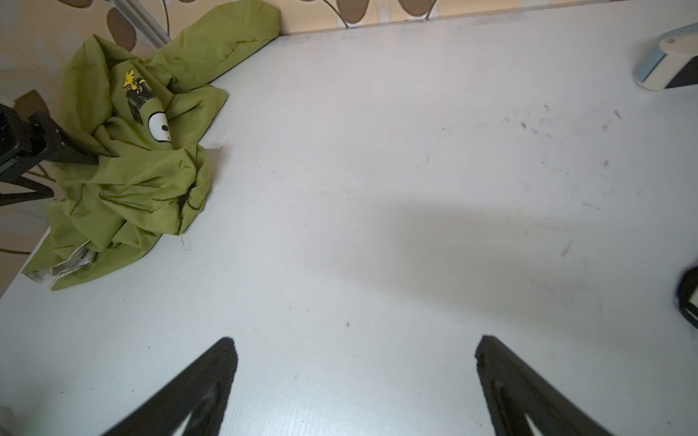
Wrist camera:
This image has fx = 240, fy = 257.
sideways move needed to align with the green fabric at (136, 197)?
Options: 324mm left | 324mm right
324mm left
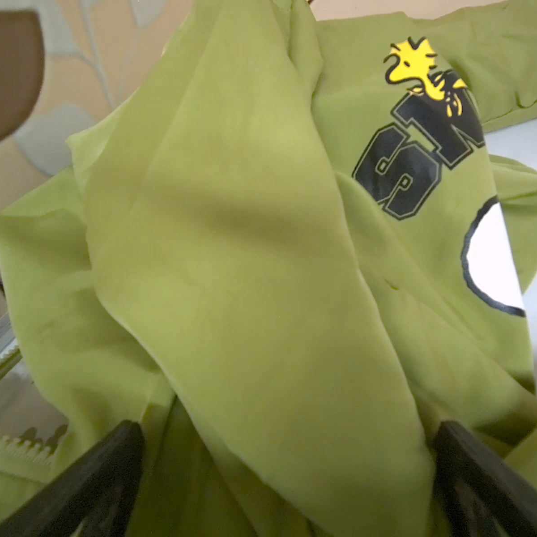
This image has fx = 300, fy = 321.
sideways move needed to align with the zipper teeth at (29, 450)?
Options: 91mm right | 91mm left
91mm left
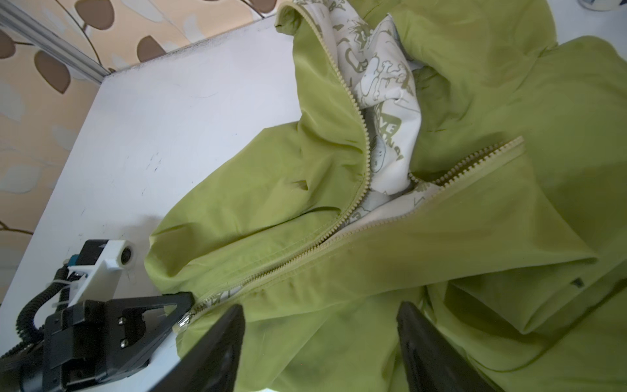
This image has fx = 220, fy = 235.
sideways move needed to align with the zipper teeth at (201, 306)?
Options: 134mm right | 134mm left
134mm left
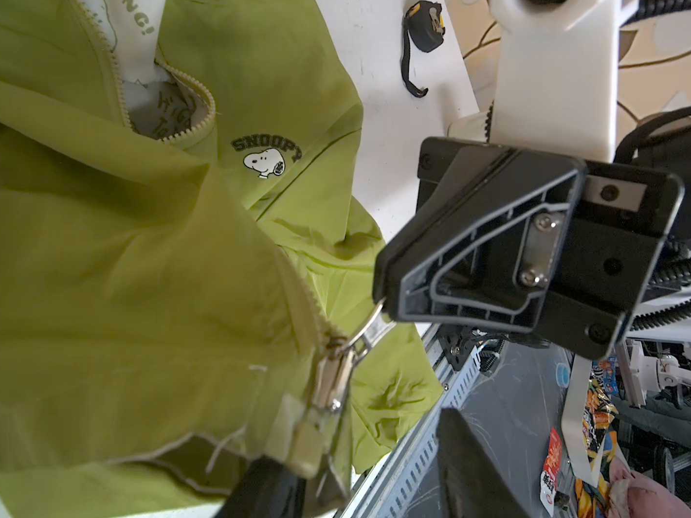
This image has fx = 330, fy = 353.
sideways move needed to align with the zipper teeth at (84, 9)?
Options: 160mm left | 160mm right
160mm left
